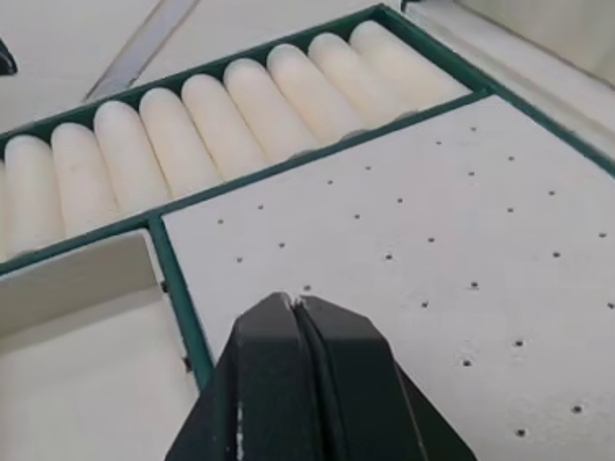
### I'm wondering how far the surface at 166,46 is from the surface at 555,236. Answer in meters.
My estimate is 0.284 m.

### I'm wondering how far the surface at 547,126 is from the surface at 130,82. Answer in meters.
My estimate is 0.234 m.

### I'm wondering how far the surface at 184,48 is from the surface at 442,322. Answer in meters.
My estimate is 0.281 m.

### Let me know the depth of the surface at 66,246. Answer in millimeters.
Roughly 163 mm from the viewpoint.

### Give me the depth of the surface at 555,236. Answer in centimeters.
Roughly 14.2 cm.

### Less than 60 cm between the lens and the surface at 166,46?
yes

